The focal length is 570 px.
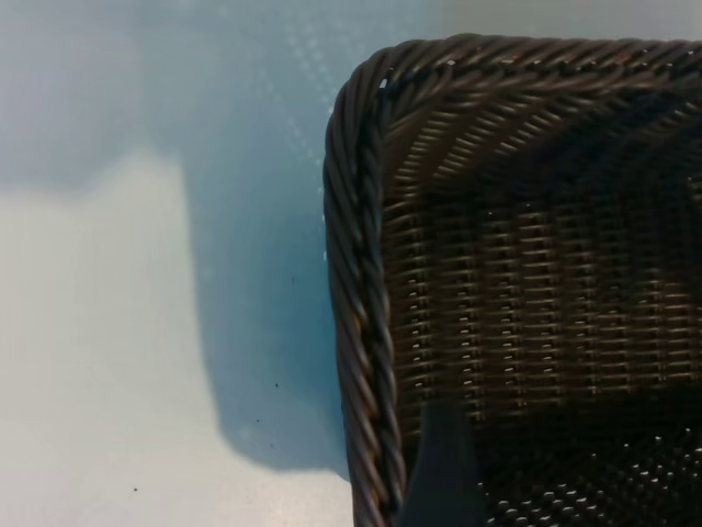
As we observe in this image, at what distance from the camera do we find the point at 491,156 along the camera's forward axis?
16.1 centimetres

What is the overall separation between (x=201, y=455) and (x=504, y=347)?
0.324ft

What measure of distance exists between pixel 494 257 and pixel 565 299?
30 millimetres

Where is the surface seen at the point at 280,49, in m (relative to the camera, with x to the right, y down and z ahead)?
(-0.023, -0.059, 0.168)

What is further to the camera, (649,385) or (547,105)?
(649,385)

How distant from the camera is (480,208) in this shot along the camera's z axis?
0.178m

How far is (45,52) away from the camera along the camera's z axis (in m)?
0.146

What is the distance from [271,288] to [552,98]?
95 millimetres

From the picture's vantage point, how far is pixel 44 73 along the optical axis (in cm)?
14.7

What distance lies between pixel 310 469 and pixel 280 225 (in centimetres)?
7.8

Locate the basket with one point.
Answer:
(362, 276)

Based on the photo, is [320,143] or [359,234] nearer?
[359,234]

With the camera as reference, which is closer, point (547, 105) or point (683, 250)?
point (547, 105)

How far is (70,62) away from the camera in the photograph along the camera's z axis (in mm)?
149

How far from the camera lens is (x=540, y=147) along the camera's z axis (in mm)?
162

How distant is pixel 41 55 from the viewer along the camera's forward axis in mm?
146

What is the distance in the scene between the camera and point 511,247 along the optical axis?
0.181 m

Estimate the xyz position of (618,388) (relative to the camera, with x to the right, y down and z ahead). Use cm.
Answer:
(8.8, 4.7, 19.3)
